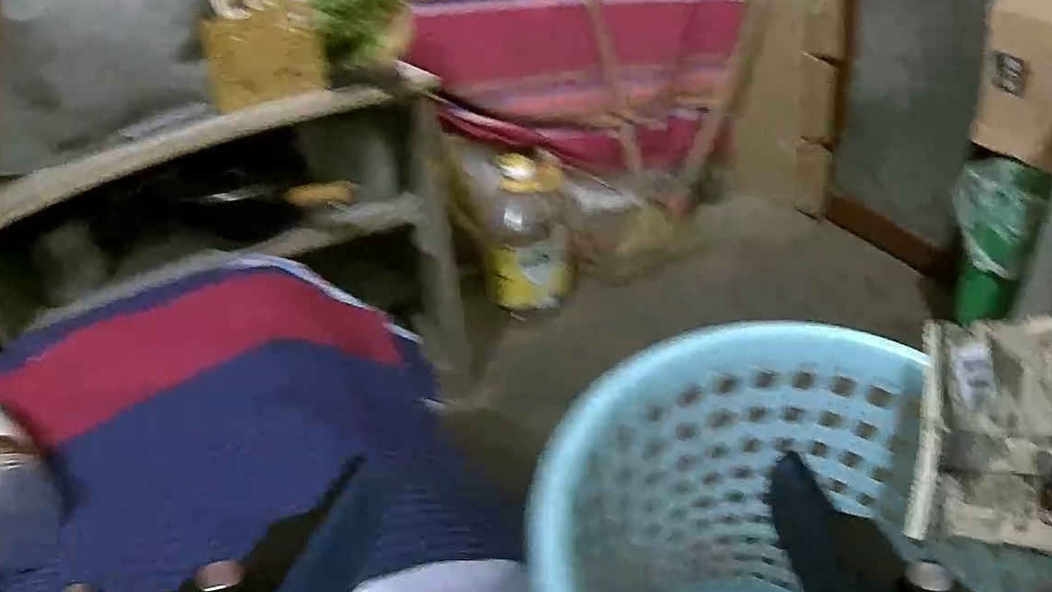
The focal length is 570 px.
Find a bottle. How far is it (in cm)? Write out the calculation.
Position in the image: (528, 267)
Endpoints: (529, 158), (529, 318)
Size in pixels = 318 − 158 = 160 px
True size ≈ 32.0 cm
Distance = focal length × true size ÷ size in pixels = 570 × 32.0 ÷ 160 = 114.0 cm
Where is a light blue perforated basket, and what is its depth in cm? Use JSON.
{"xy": [645, 514], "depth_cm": 30.1}
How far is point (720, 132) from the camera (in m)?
1.50
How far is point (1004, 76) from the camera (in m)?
0.90
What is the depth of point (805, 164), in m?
1.53
